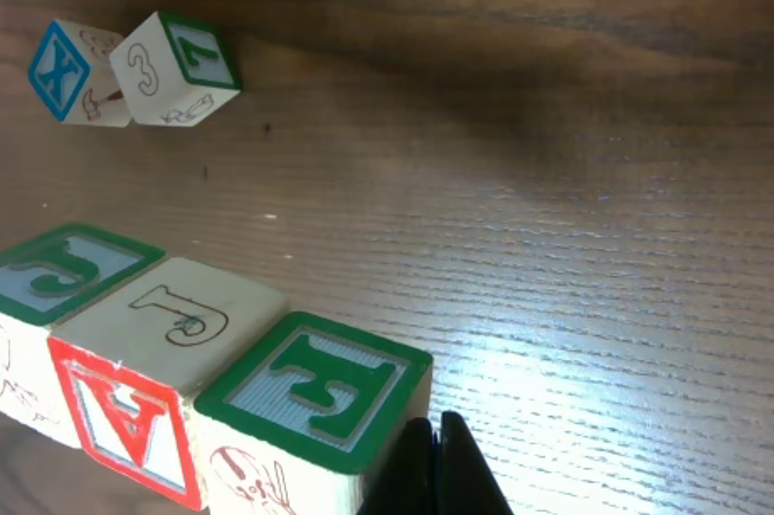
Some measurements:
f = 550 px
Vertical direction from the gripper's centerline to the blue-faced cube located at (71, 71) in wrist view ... Up.
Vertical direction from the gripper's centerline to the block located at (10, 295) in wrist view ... Up.
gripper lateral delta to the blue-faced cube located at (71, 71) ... Left 137mm.
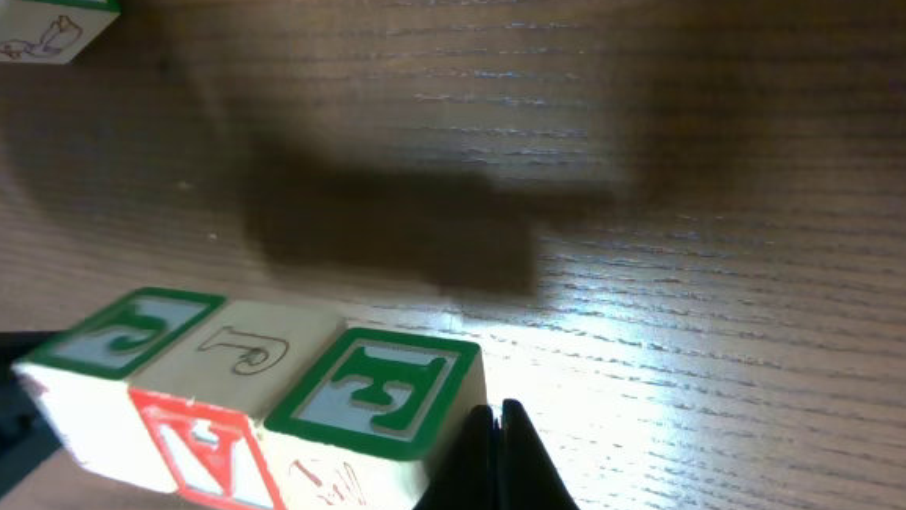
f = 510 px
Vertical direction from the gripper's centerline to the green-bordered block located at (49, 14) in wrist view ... Up.
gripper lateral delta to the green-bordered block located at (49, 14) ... Left 114mm.
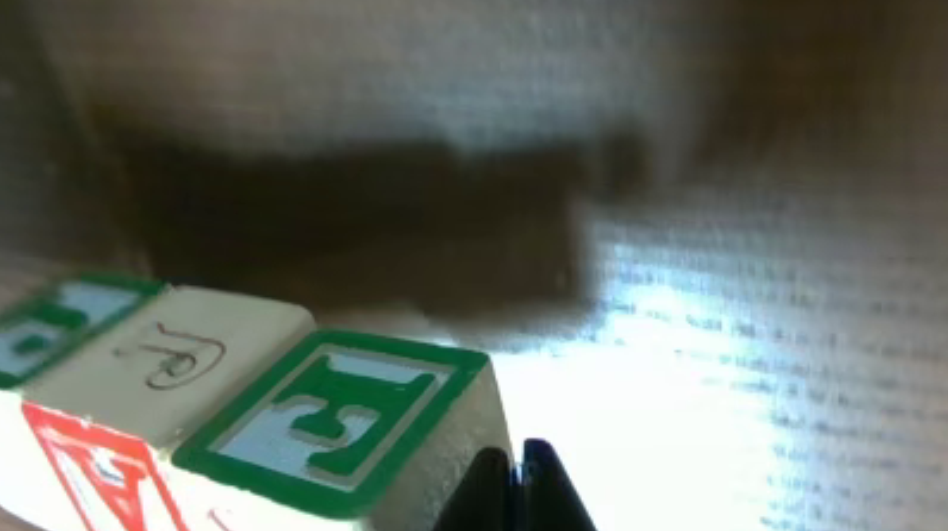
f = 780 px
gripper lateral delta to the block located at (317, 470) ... Left 20mm.
